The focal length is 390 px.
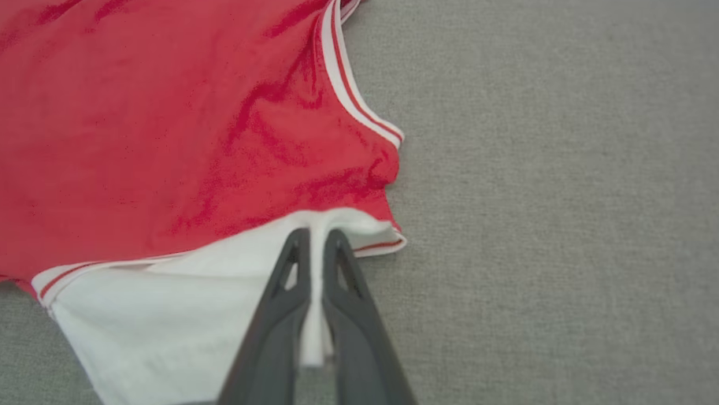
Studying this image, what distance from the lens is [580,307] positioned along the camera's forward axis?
0.623 ft

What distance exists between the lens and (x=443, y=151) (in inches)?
9.01

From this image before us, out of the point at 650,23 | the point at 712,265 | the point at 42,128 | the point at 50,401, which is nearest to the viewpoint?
the point at 50,401

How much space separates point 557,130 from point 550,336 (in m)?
0.121

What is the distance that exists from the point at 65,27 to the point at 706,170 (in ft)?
1.466

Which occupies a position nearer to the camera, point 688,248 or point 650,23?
point 688,248

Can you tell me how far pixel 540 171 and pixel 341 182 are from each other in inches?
4.36

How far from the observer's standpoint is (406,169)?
8.76 inches

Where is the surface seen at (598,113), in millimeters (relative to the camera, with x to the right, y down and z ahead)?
(143, -54, 246)

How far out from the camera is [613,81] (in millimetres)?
259

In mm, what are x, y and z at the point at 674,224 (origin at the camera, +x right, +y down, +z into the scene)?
(163, 12, 211)

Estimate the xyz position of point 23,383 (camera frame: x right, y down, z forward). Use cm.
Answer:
(-16.9, 9.1, 17.0)

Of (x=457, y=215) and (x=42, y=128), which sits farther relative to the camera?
(x=42, y=128)

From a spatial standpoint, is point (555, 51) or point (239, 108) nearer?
point (239, 108)

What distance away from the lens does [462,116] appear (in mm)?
242

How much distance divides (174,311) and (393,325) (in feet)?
0.339

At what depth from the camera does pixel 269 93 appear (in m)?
0.240

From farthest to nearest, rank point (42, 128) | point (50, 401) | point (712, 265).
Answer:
1. point (42, 128)
2. point (712, 265)
3. point (50, 401)

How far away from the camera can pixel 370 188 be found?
0.695ft

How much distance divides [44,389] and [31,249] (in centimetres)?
7.7

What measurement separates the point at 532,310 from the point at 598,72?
0.170 metres

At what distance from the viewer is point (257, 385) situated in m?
0.061

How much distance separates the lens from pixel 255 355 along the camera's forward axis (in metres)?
0.065
